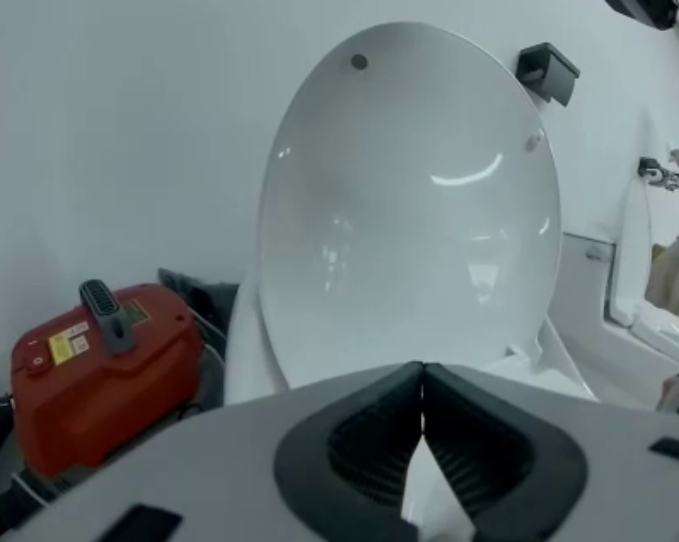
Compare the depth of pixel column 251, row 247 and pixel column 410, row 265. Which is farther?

It's pixel column 251, row 247.

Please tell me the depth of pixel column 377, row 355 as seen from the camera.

Estimated at 24.7 centimetres.

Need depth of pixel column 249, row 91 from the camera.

44.2 centimetres, roughly.

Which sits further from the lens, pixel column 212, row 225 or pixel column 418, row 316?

Pixel column 212, row 225, by depth.

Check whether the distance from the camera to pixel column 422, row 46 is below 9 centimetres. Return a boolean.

False

